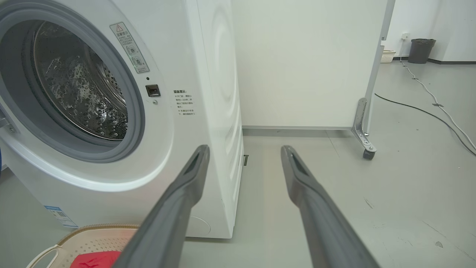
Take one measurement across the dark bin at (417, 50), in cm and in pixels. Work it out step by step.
Actual size ≈ 21.3 cm
Opposite edges: (410, 49), (429, 52)
Apparent size = √((429 - 410)² + (52 - 49)²) = 19 px
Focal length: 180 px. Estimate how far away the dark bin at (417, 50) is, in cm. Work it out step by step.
Distance from the camera = focal length × actual size / apparent size = 180 × 21.3 / 19 = 201.8 cm
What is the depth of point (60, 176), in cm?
44.2
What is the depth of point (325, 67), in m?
0.768
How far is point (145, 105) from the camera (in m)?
0.332
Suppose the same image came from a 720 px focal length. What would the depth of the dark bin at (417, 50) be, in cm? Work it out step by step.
Distance from the camera = focal length × actual size / apparent size = 720 × 21.3 / 19 = 807.2 cm
